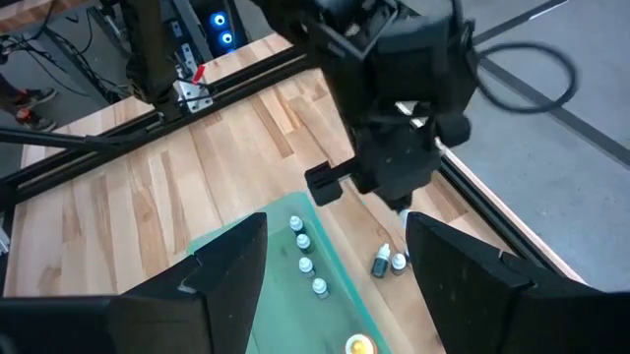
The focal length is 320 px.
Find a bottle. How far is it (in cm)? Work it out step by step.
Pixel: (381, 261)
Edges: (376, 276), (387, 243)
Size in pixels = sqrt((387 - 376)^2 + (276 - 243)^2) = 35 px
Physical size: about 4.9 cm
Distance = focal length * physical size / size in pixels = 320 * 4.9 / 35 = 44.8 cm
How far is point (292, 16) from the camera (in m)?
0.25
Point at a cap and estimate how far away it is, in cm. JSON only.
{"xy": [305, 262], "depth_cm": 42.9}
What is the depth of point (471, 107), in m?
1.69
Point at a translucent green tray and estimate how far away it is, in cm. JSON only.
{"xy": [305, 324], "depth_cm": 42.3}
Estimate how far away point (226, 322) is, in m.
0.07
